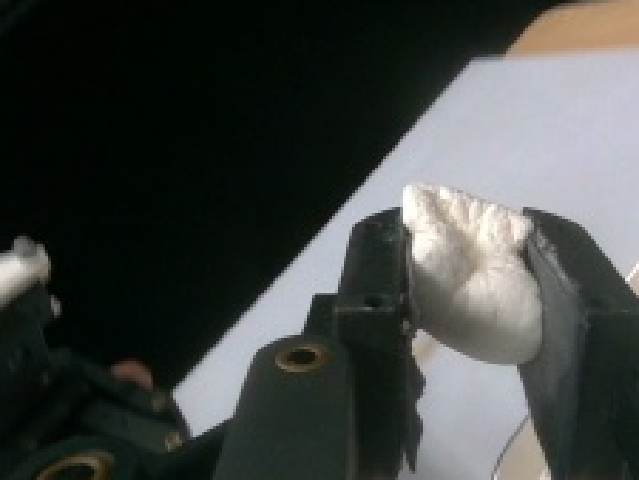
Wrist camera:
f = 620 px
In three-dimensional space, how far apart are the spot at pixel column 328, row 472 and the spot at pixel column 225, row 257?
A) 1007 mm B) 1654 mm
A) 1007 mm

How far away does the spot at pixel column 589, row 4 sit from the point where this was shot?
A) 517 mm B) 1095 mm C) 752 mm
A) 517 mm

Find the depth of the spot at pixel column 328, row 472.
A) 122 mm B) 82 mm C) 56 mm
C) 56 mm

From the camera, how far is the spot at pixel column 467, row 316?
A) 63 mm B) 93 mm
B) 93 mm

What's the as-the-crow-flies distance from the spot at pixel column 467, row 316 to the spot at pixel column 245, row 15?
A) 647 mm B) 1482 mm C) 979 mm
C) 979 mm

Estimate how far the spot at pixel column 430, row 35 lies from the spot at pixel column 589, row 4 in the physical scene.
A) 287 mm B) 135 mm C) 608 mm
C) 608 mm

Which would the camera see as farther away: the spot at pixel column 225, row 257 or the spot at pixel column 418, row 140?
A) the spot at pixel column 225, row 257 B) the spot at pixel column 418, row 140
A) the spot at pixel column 225, row 257

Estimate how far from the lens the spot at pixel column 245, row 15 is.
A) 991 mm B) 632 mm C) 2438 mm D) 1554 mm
A) 991 mm

